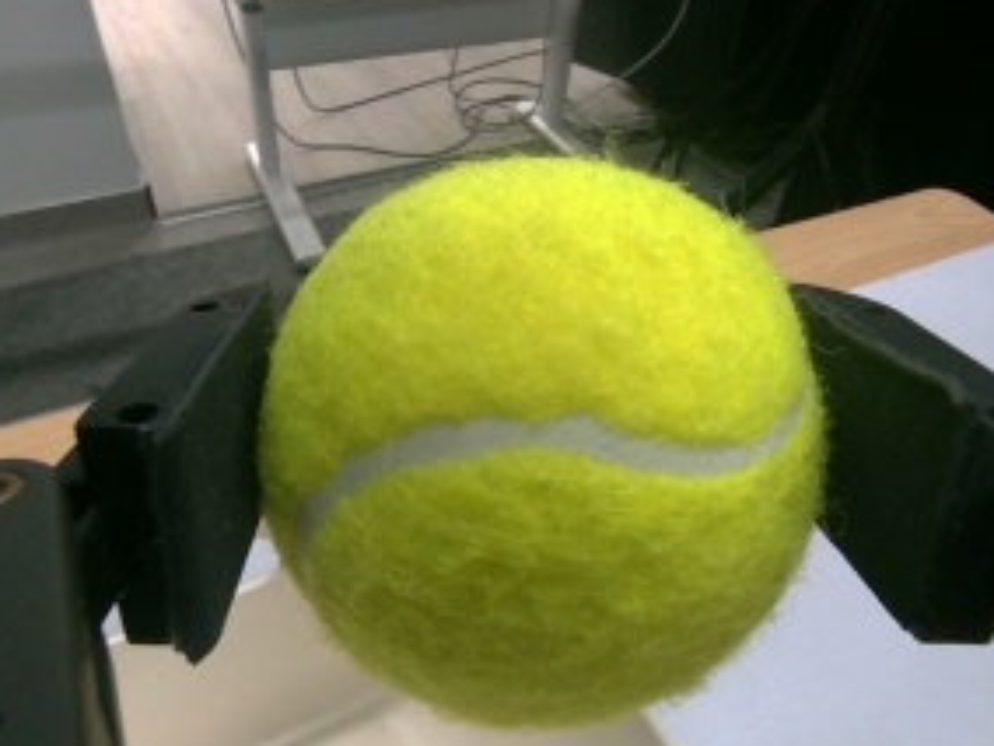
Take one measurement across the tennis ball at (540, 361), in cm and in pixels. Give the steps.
Physical size: about 6.5 cm
Endpoints: (540, 159), (540, 726)
Apparent size = 726 - 159 = 567 px
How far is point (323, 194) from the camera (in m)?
1.82
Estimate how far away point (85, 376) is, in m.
1.34
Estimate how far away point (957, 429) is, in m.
0.08
